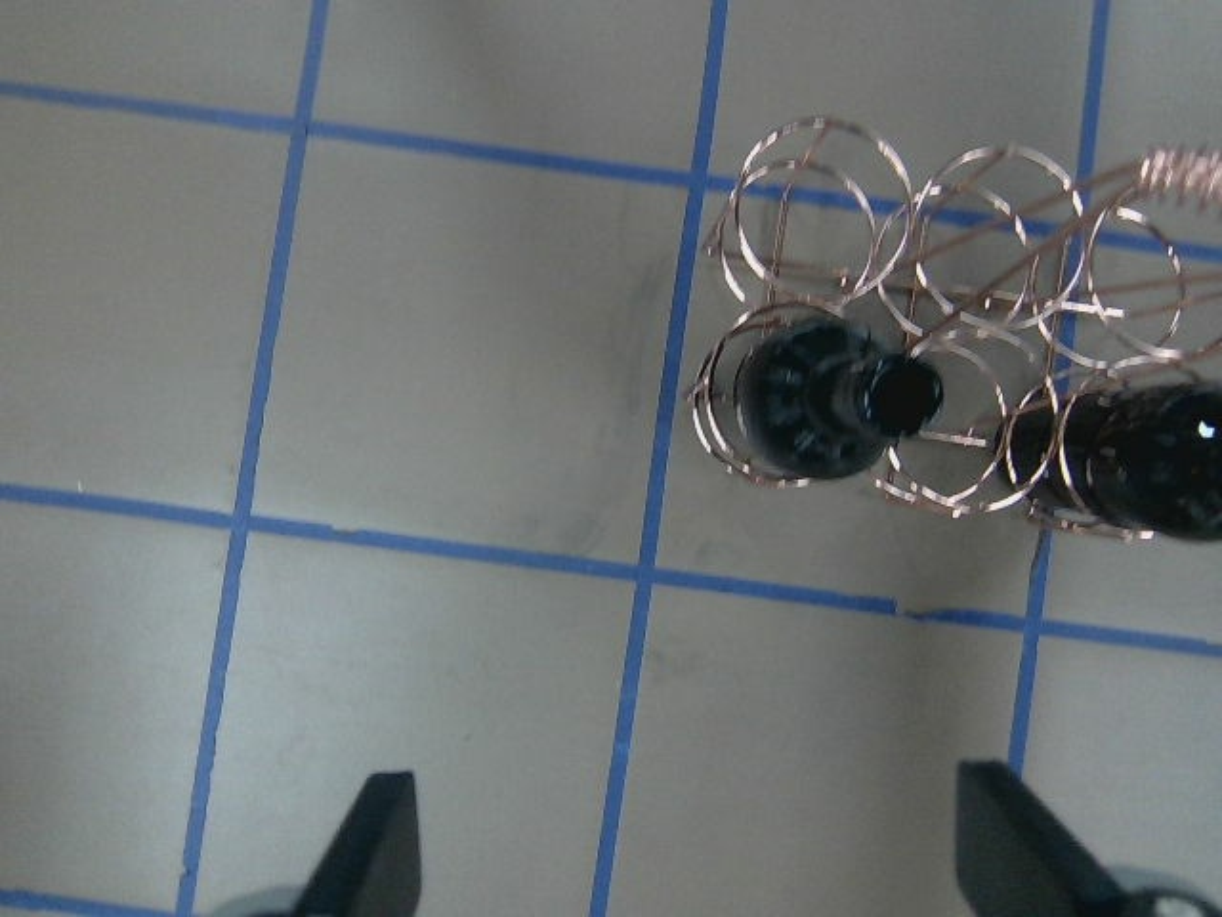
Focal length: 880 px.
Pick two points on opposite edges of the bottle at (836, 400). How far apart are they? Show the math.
Actual span ≈ 6.7 cm
Edge pixels: (785, 331), (879, 457)
Span in pixels = √((879 - 785)² + (457 - 331)²) = 157 px
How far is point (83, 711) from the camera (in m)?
0.526
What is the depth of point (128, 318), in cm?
53.1
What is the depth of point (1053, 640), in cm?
53.8
